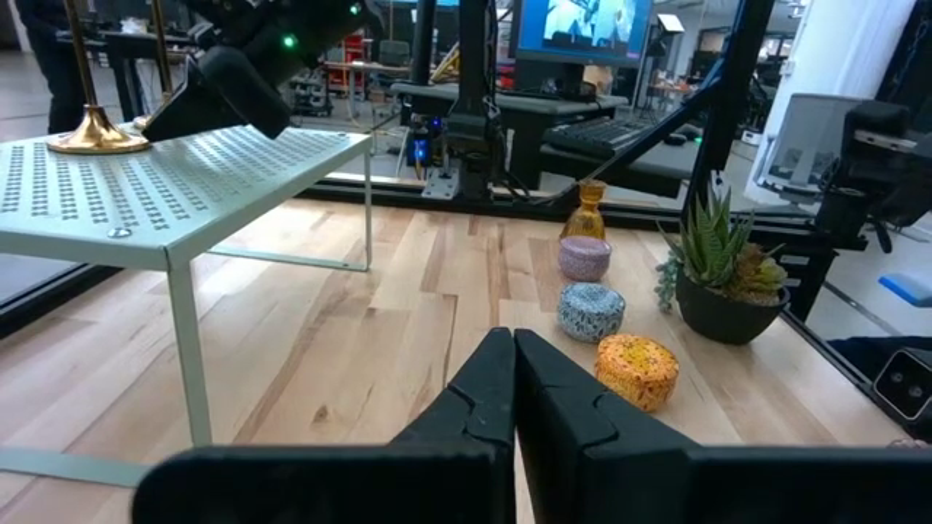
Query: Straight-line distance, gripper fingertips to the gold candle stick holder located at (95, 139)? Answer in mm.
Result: 427 mm from the fingertips.
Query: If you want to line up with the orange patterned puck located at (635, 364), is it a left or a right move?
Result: Easy: right.
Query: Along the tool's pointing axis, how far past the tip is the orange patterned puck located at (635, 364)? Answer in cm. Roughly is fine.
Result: Roughly 22 cm.
